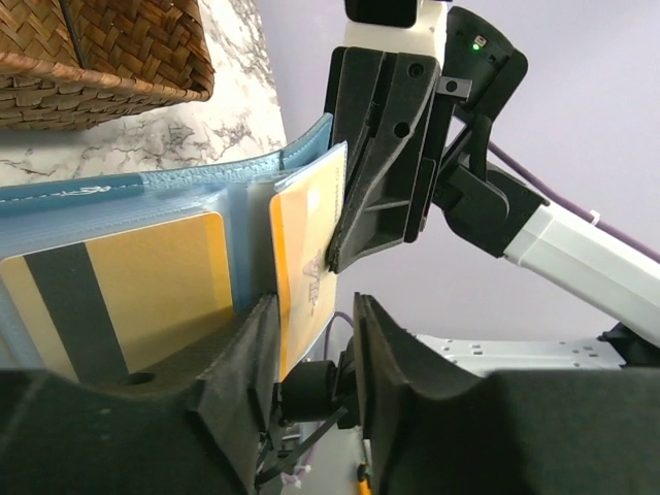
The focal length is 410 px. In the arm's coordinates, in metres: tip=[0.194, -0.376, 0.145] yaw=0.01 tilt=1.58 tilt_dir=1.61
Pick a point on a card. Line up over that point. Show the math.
Card: pixel (108, 304)
Going straight down, the gripper lands at: (291, 307)
Gap right in the picture: about -0.048 m
Gap up in the picture: about -0.026 m
Picture right, in the arm's axes = (cos(yaw), sin(yaw)) = (cos(0.01), sin(0.01)) = (1.000, 0.010)
Picture up, in the arm's axes = (-sin(yaw), cos(yaw)) = (-0.010, 1.000)
Move = gap right * picture right + gap up * picture up = -0.048 * (1.000, 0.010) + (-0.026) * (-0.010, 1.000) = (-0.048, -0.026) m
Goal = tip + move = (0.194, -0.376) + (-0.048, -0.026) = (0.146, -0.402) m
Distance to move = sqrt((-0.048)^2 + (-0.026)^2) = 0.055 m
Lined up before the move (within 0.02 m)? 0.055 >= 0.02, so no
